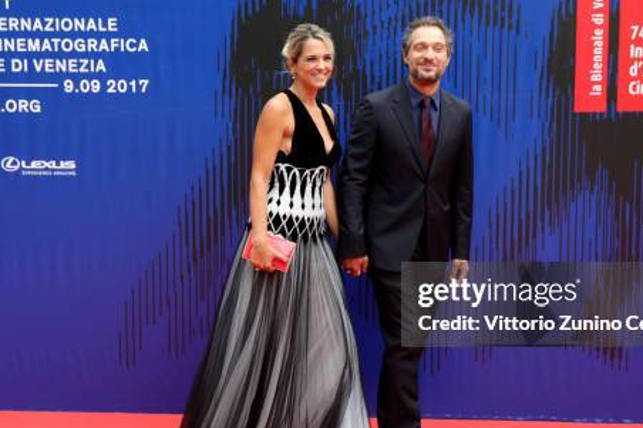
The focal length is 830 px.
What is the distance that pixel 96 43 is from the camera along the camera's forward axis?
377 centimetres

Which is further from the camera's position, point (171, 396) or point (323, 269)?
point (171, 396)

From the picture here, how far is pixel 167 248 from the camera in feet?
12.7

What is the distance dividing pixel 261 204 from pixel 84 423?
148 cm

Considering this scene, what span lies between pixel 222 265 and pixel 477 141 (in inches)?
51.1

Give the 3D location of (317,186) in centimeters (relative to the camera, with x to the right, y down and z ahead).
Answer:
(-1, -11, 329)

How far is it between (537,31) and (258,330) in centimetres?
179

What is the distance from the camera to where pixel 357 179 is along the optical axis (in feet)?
10.5

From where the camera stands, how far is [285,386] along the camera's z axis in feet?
10.4

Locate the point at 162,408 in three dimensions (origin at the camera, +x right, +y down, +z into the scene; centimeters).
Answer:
(-75, 93, 394)

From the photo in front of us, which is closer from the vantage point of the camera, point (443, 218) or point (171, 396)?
point (443, 218)

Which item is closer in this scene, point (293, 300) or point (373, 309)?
point (293, 300)

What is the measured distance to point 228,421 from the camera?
3.16 m

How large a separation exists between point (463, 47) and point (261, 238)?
1316 millimetres

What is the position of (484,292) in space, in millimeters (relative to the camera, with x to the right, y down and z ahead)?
(752, 361, 3818)

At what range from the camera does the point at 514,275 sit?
12.4ft

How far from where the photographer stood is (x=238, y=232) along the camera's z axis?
383cm

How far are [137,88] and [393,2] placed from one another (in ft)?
4.02

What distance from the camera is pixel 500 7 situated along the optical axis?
364 centimetres

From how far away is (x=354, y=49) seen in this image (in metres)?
3.68

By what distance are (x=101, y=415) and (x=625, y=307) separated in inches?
97.8
